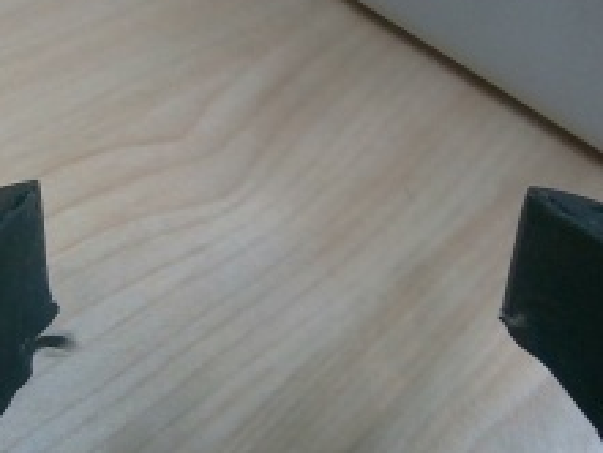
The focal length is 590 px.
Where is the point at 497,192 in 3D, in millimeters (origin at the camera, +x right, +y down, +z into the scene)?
(54, -10, 174)

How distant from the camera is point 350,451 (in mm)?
127

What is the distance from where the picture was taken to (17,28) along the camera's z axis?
19.1cm

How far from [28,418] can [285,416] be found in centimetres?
5.5

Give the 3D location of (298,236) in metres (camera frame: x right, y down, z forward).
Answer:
(-0.001, 0.002, 0.157)

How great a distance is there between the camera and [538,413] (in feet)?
0.453

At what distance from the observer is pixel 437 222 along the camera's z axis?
165 millimetres

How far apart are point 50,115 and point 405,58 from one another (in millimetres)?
118

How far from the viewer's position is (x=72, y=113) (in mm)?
172

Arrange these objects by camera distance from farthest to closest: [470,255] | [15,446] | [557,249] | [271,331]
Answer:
[470,255]
[271,331]
[15,446]
[557,249]

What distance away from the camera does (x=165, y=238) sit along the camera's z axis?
0.151 metres

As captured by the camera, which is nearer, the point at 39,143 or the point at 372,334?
the point at 372,334

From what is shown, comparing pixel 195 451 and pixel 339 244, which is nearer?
pixel 195 451

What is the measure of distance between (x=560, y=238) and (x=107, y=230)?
0.345 feet

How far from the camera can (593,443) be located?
0.136m

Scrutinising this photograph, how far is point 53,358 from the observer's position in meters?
0.129

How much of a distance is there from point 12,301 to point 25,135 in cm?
10.0

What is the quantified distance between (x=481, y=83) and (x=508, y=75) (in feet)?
0.049

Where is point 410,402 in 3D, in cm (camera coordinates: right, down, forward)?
(2.3, 3.8, 13.5)

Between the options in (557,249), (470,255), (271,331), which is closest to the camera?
(557,249)

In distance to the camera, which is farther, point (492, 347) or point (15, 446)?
point (492, 347)

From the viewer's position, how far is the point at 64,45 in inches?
7.43

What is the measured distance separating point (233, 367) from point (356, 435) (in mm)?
30
